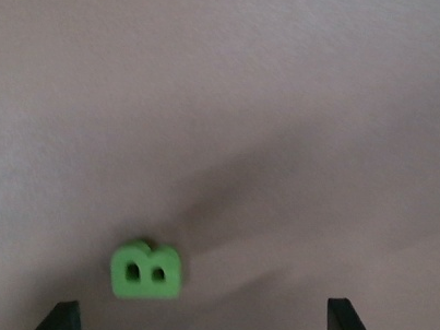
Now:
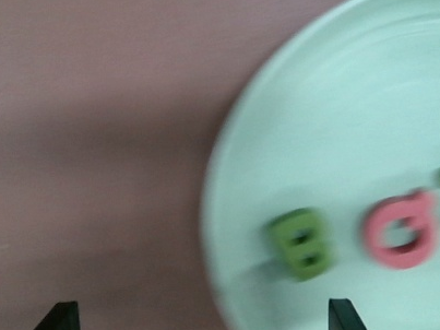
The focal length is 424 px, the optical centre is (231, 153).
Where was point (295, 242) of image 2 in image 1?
out of view
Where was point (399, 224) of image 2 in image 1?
out of view
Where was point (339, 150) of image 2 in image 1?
out of view
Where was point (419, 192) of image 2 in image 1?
out of view
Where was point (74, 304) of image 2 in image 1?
on the gripper
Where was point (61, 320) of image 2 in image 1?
on the gripper
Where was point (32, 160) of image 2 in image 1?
out of view
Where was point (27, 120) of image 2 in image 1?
out of view
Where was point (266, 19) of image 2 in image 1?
out of view
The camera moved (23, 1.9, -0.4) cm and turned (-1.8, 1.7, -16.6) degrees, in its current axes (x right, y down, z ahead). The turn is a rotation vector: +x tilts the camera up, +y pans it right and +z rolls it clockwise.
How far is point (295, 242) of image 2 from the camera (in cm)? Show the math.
Match in image 1: out of view, so can't triangulate
Estimated depth ~ 19.2 cm
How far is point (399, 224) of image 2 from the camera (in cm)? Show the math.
Match in image 1: out of view, so can't triangulate
Estimated depth ~ 19.0 cm
